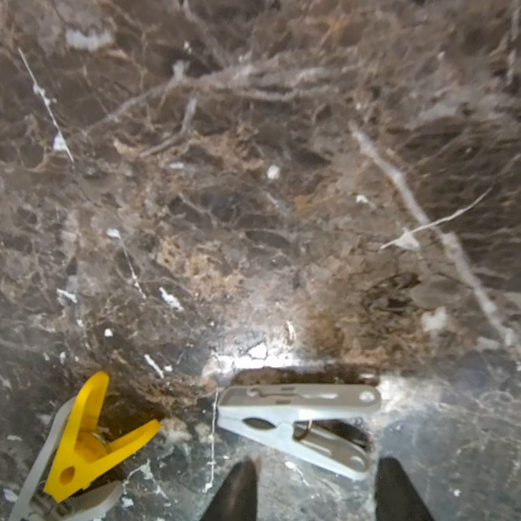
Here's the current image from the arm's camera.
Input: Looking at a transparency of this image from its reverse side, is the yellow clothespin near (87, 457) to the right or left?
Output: right
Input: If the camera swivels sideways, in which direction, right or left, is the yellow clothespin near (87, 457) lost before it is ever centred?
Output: right
